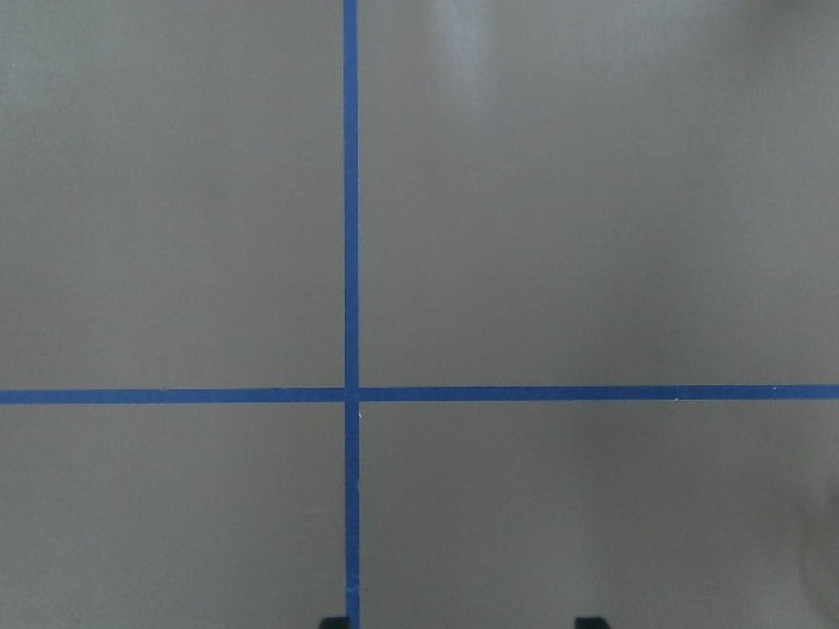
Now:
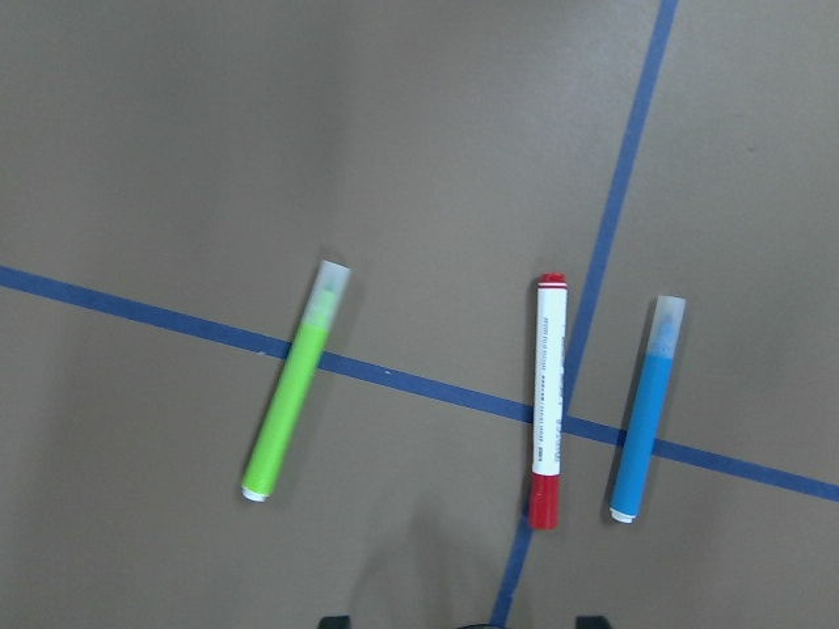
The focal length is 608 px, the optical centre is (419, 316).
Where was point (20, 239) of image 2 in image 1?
[486, 364]
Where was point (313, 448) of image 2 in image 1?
[733, 461]
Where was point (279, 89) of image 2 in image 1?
[632, 203]
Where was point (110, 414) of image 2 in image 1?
[580, 472]
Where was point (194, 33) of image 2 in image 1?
[562, 183]
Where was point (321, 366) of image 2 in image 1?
[721, 396]
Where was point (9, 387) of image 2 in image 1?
[506, 470]
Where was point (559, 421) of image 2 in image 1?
out of view
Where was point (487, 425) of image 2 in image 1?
out of view
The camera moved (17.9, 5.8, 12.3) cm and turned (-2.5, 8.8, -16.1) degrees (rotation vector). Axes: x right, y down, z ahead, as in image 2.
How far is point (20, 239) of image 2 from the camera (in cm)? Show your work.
In image 1: (486, 364)
Lens distortion: small
Corrected for the turn = (486, 364) rotated by (2.5, -8.8, 16.1) degrees = (381, 341)
Shift in x = 381 - 20 = 361 px
Pixels from centre = 381 - 419 = -38 px
Depth = (focal length * move right - pixels from centre * move ahead) / shift = (608 * 17.9 - (-38) * 12.3) / 361 = (10883.2 - (-467.4)) / 361 = 11350.6 / 361 = 31.4 cm
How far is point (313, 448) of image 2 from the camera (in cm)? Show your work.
In image 1: (733, 461)
Lens distortion: small
Corrected for the turn = (733, 461) rotated by (2.5, -8.8, 16.1) degrees = (577, 489)
Shift in x = 577 - 313 = 264 px
Pixels from centre = 577 - 419 = 158 px
Depth = (focal length * move right - pixels from centre * move ahead) / shift = (608 * 17.9 - 158 * 12.3) / 264 = (10883.2 - 1943.4) / 264 = 8939.8 / 264 = 33.9 cm
